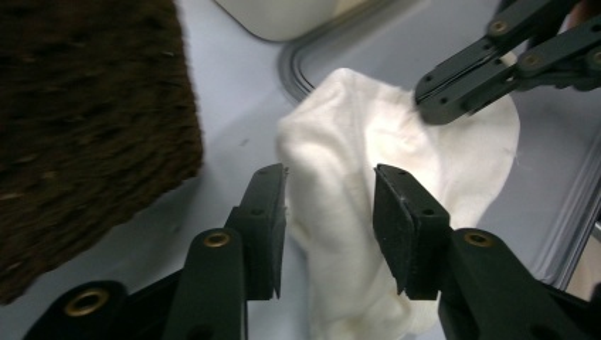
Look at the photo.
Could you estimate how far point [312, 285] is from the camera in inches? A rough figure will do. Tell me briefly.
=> Judging by eye, point [312, 285] is 4 in from the camera.
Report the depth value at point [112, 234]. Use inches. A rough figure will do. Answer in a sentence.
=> In this image, the depth of point [112, 234] is roughly 5 in.
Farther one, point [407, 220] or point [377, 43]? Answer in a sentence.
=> Of point [407, 220] and point [377, 43], the one with the larger depth is point [377, 43].
